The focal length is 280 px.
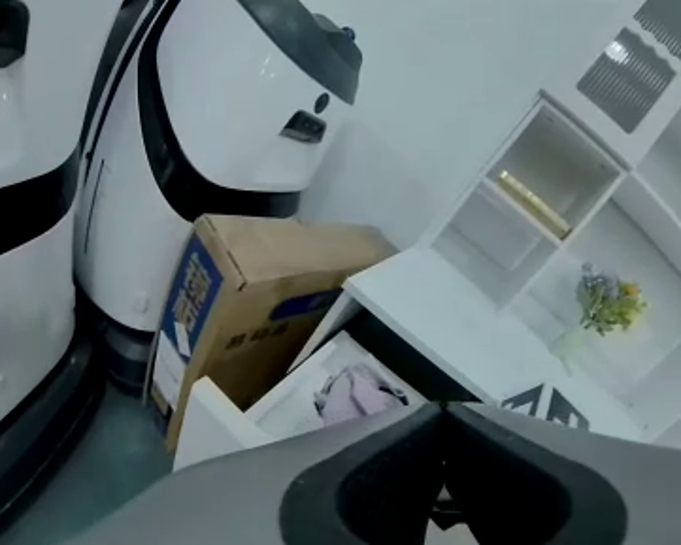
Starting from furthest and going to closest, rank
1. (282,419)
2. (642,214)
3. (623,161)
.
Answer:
(642,214) > (623,161) > (282,419)

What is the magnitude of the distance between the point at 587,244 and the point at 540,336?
36.7 cm

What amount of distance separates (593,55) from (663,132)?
458mm

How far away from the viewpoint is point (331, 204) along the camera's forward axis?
1.122m

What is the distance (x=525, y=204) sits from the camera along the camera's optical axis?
59.5cm

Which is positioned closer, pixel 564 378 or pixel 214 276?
pixel 214 276

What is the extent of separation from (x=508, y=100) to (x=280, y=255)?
0.865m

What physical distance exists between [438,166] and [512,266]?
436mm

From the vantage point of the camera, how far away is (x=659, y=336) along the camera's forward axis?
59.6 cm

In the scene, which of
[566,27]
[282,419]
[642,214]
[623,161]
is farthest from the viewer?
[566,27]

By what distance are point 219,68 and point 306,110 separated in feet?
0.724

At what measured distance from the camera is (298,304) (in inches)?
23.87

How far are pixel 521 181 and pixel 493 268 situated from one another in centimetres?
31.3

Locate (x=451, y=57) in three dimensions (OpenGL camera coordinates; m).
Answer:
(0.337, 0.772, -0.806)

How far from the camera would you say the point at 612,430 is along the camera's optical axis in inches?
17.90

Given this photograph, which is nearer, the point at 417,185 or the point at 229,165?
the point at 229,165

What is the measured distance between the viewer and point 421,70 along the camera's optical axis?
0.868 metres

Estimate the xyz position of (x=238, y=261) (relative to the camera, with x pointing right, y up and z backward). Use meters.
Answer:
(-0.158, 0.017, -0.459)

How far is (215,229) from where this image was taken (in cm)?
48.1

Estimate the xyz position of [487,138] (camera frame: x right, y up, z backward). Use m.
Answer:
(0.463, 0.459, -0.801)

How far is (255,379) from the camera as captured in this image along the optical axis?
75.1 centimetres

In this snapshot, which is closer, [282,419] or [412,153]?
[282,419]

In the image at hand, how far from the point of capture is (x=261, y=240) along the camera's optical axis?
0.535 metres
